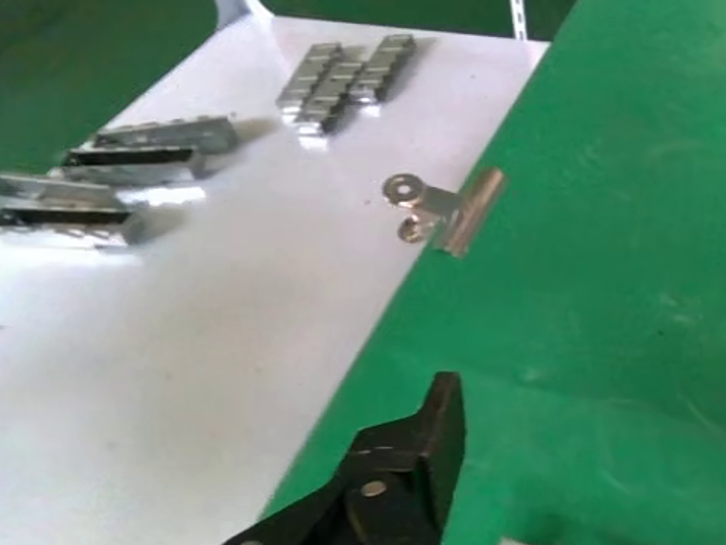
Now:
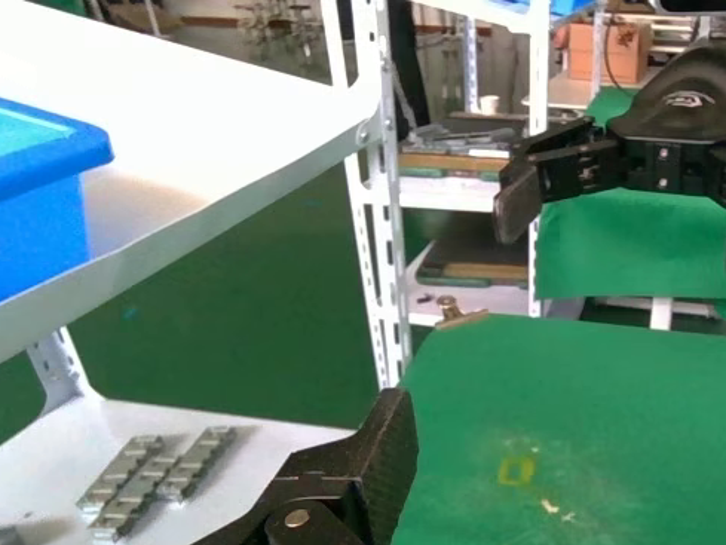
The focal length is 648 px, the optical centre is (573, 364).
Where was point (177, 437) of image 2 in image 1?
[355, 49]
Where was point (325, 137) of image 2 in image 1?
out of view
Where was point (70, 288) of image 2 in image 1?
out of view
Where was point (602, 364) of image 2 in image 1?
out of view
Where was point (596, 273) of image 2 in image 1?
out of view
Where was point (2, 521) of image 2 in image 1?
[214, 112]
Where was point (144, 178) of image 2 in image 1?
out of view
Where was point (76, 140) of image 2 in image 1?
out of view
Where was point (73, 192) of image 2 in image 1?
out of view
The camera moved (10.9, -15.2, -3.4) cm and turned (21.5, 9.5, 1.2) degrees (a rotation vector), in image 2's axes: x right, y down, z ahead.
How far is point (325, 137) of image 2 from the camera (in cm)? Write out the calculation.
Same point in image 1: out of view, so can't triangulate
Estimated depth ≈ 50.9 cm
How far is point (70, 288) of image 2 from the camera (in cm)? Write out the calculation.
Same point in image 1: out of view, so can't triangulate
Estimated depth ≈ 29.5 cm
